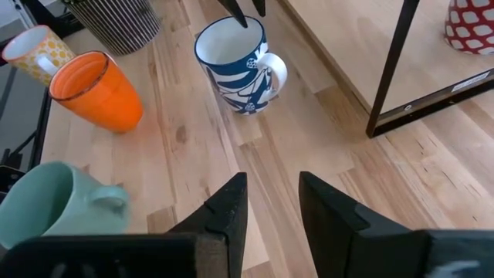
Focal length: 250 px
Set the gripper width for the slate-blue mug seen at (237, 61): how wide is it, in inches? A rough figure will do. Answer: ~3 inches.
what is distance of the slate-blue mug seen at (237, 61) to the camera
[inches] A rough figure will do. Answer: ~10 inches.
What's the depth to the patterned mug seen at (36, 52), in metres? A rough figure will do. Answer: ~0.40 metres.
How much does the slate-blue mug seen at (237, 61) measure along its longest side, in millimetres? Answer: ~122 millimetres.
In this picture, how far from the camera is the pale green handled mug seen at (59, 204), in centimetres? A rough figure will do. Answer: ~30 centimetres.
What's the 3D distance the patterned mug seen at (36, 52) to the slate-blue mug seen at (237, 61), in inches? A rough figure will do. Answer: ~14 inches.
